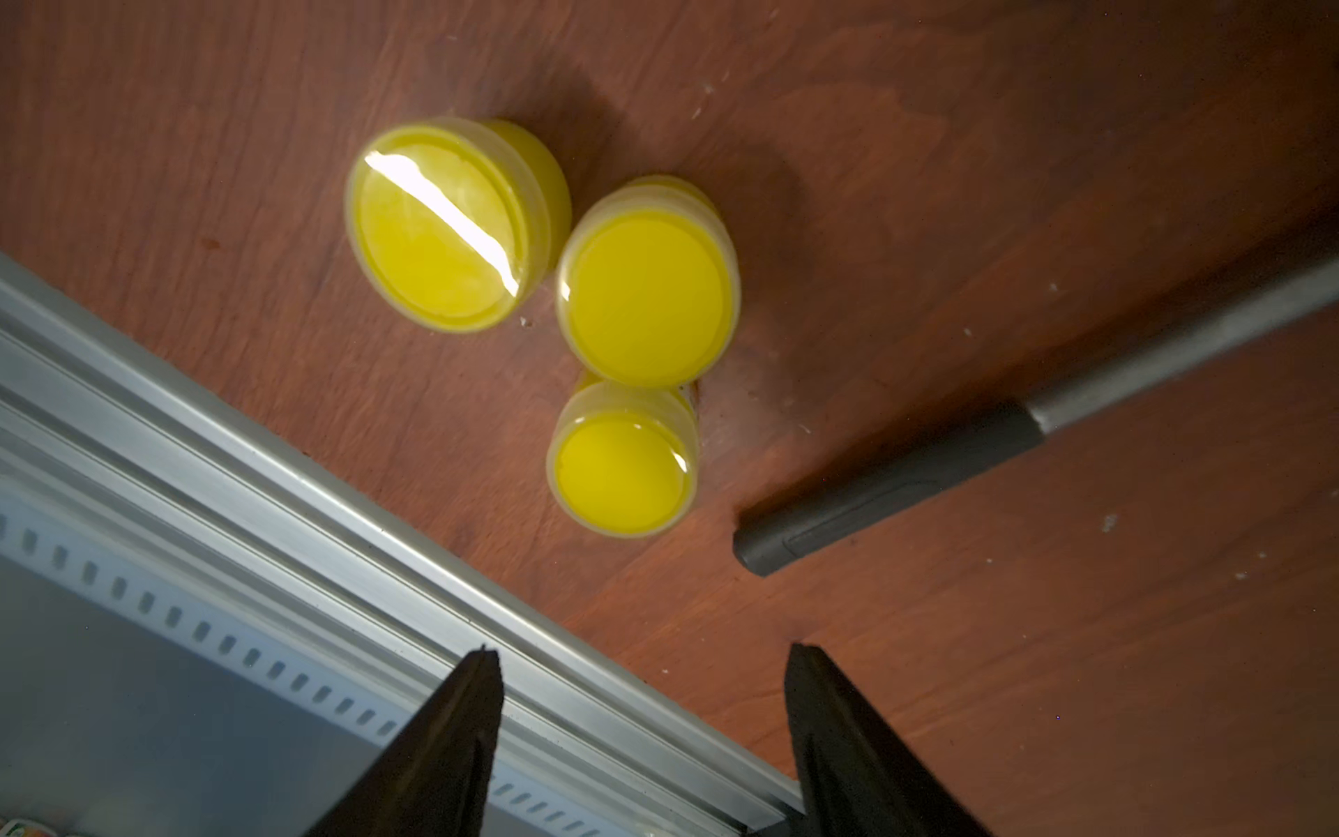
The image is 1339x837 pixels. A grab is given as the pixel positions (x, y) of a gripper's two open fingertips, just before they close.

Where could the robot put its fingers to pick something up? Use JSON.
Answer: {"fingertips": [[522, 354], [619, 88]]}

